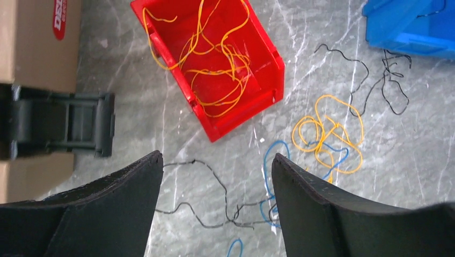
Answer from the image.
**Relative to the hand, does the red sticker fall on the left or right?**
Left.

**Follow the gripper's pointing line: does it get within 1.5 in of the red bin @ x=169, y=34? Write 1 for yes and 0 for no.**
0

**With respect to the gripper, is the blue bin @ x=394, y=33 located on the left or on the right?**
Right.

